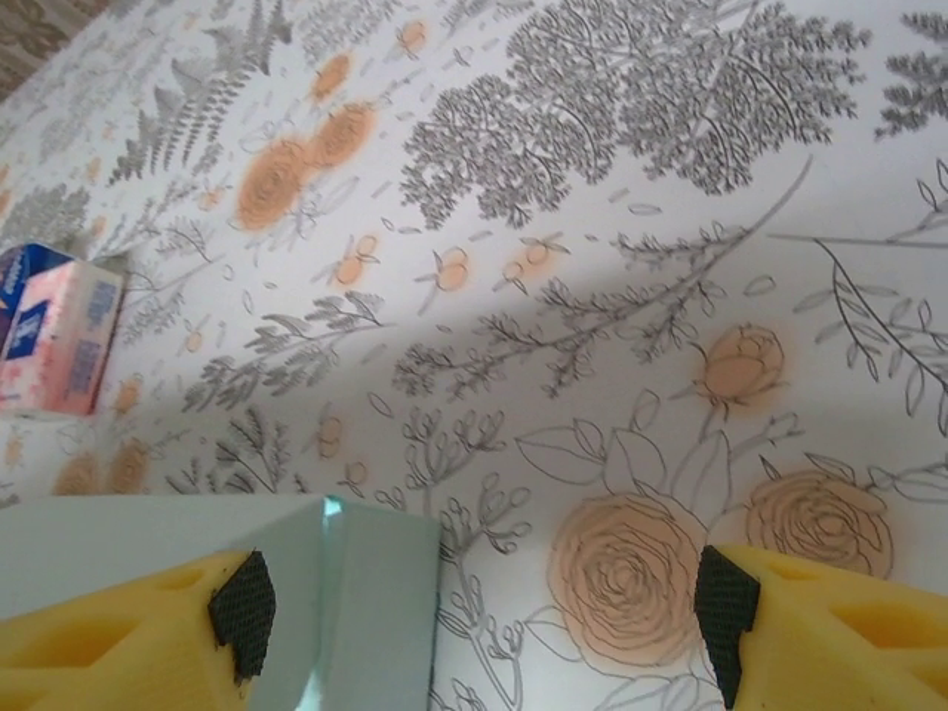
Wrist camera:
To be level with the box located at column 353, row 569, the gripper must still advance 2.6 cm.
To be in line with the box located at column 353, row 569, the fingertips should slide 2.9 cm to the left.
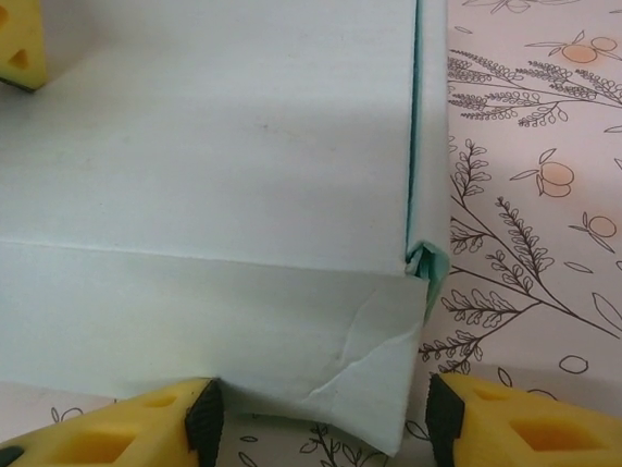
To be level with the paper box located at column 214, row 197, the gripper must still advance 0.8 cm.
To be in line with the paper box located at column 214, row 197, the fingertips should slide 2.1 cm to the left.
